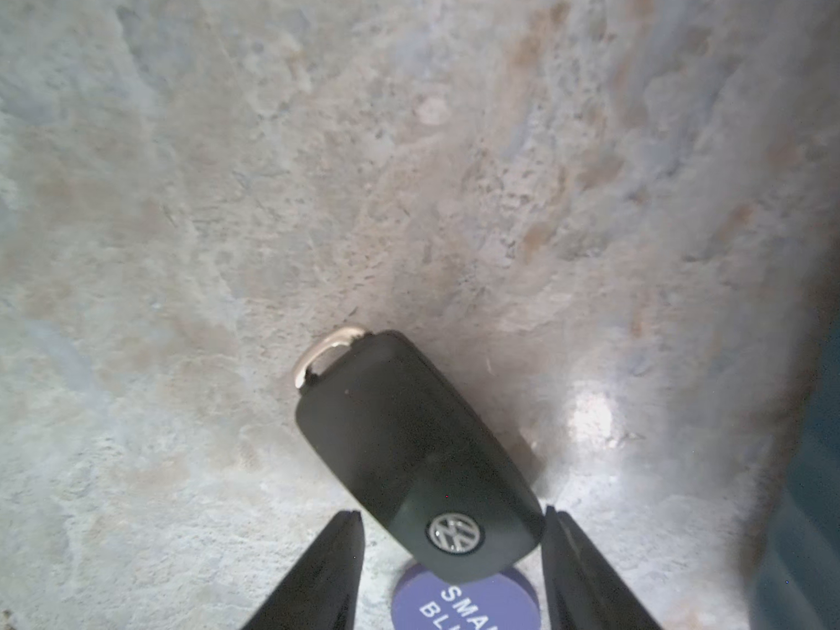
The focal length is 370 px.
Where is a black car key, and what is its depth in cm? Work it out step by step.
Position in the image: (385, 418)
Edges: (318, 342), (509, 565)
Apparent size = sqrt((509 - 318)^2 + (565 - 342)^2) = 294 px
Actual size: about 6.8 cm
Depth = focal length * actual size / apparent size = 370 * 6.8 / 294 = 8.6 cm
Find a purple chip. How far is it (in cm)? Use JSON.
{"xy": [495, 603], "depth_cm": 11.2}
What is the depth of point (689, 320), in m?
0.08
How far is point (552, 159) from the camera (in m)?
0.07
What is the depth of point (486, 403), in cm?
9.2
